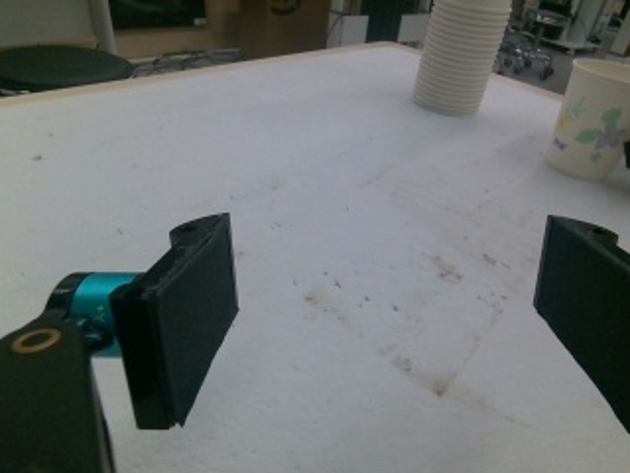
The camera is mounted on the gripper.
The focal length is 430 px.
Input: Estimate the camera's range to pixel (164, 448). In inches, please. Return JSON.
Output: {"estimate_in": 5.6}
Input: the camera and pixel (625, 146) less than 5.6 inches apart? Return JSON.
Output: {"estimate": false}
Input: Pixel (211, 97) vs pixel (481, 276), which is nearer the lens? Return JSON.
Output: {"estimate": "pixel (481, 276)"}
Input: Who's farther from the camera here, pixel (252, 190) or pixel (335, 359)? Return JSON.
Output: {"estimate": "pixel (252, 190)"}
